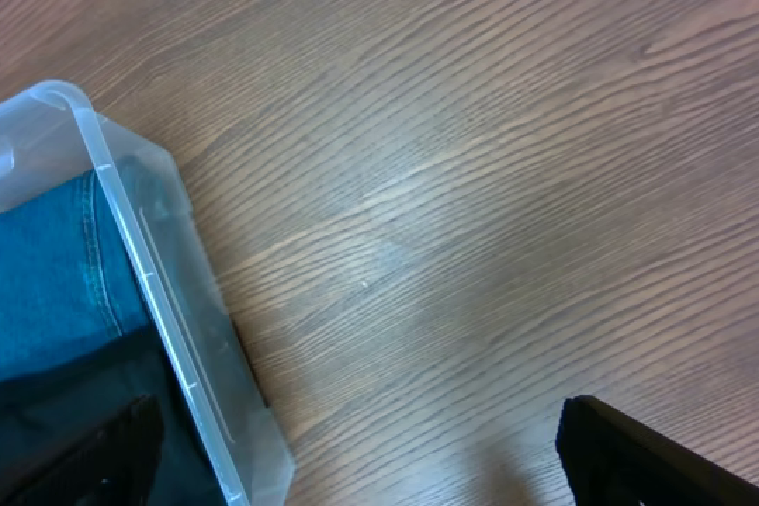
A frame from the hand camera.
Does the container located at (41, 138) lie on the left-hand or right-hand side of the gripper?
left
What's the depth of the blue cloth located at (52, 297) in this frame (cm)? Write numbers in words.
thirty-eight centimetres
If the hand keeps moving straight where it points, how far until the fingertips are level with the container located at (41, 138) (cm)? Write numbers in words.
twenty-nine centimetres
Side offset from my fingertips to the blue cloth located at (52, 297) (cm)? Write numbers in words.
twenty-six centimetres to the left
